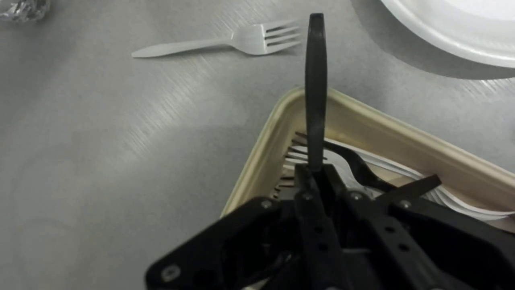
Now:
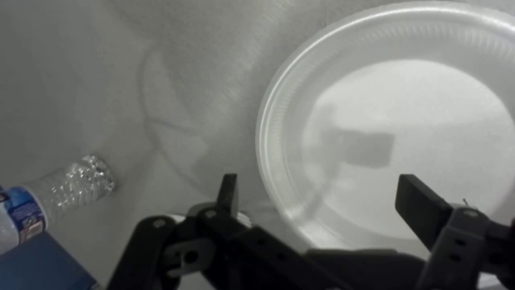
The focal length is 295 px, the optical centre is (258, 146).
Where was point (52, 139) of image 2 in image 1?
out of view
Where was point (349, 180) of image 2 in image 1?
out of view
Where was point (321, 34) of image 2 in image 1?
out of view
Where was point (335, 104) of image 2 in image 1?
out of view
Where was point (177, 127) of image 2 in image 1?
out of view
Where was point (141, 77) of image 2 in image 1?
out of view
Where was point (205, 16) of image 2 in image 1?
out of view
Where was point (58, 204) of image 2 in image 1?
out of view
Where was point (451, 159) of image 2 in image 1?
out of view
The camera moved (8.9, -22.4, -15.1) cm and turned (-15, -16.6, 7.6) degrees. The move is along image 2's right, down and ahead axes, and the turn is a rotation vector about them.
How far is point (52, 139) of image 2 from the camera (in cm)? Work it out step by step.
Match in image 1: out of view, so can't triangulate
Depth ≈ 45.2 cm
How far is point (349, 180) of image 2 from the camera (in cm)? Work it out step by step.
Match in image 1: out of view, so can't triangulate
Depth ≈ 26.0 cm
